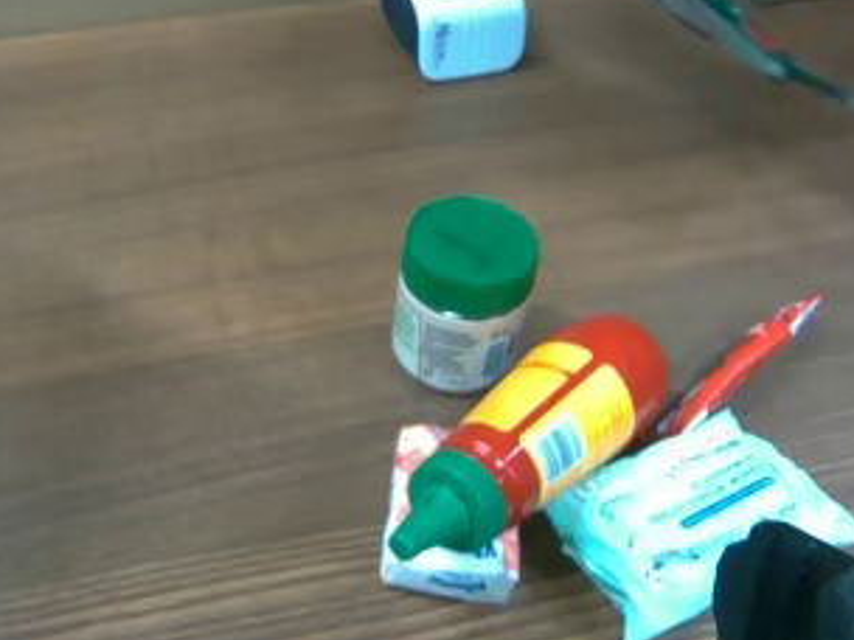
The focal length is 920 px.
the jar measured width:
2.4 in.
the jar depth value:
17.6 in.
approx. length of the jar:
3.9 in.
